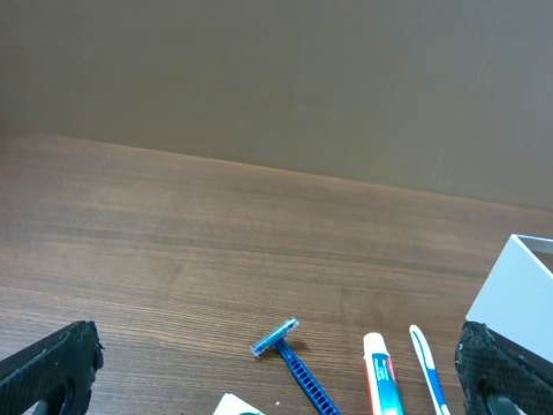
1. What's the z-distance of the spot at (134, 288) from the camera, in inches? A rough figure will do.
13 in
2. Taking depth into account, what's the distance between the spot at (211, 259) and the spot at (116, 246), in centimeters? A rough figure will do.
10 cm
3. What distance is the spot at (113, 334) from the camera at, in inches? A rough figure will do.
12 in
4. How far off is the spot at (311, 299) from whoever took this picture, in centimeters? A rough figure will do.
36 cm
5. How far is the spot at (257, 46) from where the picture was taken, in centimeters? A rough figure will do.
54 cm
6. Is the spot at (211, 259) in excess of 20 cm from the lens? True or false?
true
